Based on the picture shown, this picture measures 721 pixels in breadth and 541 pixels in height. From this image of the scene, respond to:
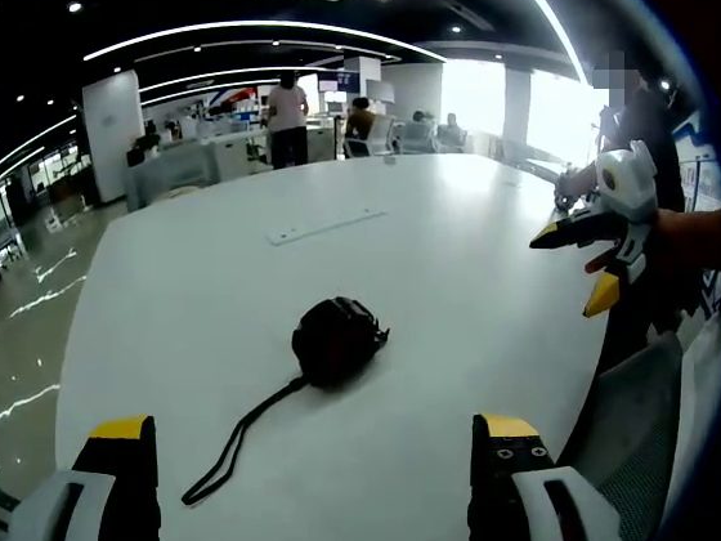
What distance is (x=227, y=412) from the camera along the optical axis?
0.232m

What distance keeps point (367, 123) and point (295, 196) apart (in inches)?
123.55

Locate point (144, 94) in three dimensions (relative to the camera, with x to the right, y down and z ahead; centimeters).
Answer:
(-470.8, -423.1, 377.3)

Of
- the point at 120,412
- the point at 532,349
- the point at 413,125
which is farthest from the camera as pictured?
the point at 413,125

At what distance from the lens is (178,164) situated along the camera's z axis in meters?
0.917

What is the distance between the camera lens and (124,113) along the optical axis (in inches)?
109.86

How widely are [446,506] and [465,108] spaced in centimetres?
597.2

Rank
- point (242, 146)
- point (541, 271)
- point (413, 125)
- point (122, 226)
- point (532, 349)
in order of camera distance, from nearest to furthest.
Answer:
point (532, 349), point (541, 271), point (122, 226), point (242, 146), point (413, 125)

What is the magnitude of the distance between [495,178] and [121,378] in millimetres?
1519

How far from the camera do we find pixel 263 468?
0.189 metres

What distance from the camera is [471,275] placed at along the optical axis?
46.8cm

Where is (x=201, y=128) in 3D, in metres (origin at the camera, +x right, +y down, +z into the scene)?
(-2.765, -2.657, 3.832)

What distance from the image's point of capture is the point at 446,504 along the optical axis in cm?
16.8

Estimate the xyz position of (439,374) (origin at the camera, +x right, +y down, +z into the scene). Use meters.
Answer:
(0.095, 0.119, 0.294)

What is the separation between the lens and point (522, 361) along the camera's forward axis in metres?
0.309

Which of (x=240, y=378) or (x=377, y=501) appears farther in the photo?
(x=240, y=378)

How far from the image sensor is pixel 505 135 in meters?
4.091

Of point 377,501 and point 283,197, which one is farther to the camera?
point 283,197

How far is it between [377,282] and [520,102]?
5.516 meters

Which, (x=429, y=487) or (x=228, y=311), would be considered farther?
(x=228, y=311)

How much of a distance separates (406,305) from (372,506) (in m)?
0.272

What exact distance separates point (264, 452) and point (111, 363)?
0.267m

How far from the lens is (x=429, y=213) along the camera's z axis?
70.0 cm
